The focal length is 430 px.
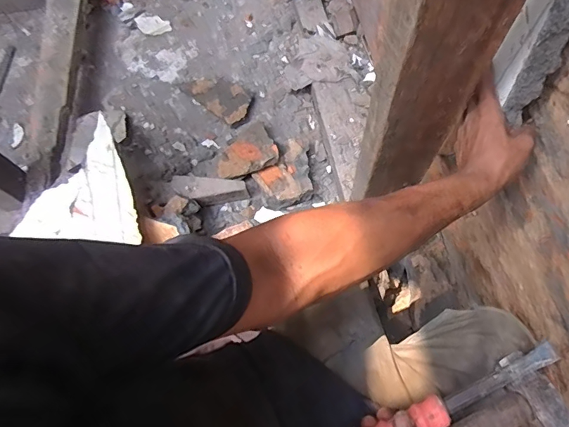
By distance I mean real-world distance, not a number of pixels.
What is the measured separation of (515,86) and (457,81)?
73 millimetres

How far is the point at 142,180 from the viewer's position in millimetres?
1035

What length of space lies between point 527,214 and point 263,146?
1.897 feet

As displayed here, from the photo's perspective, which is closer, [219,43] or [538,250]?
[538,250]

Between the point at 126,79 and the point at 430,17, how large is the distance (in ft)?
3.21

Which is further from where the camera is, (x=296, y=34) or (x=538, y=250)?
(x=296, y=34)

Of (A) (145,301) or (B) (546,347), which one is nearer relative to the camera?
(A) (145,301)

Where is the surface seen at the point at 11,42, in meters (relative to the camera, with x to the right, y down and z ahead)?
(-0.702, -0.451, 1.217)

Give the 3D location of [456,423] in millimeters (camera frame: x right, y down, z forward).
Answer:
(180, 216, 448)

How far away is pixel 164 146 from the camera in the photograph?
1.07 m

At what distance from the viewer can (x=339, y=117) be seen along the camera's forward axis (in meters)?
0.98

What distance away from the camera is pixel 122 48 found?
1187mm

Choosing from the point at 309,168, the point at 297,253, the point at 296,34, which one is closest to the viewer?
the point at 297,253

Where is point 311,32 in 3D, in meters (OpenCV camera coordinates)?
(0.075, -0.479, 1.117)

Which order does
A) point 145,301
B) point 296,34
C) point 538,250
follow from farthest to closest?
point 296,34 → point 538,250 → point 145,301

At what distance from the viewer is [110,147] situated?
0.83 m

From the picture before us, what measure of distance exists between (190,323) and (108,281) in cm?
5.6

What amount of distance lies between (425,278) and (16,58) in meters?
1.14

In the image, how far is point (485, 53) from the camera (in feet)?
1.24

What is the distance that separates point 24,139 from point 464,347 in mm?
1049

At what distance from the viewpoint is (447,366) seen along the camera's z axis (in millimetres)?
518

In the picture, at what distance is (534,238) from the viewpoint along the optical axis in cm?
56.0

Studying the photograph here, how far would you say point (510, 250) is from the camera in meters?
0.62
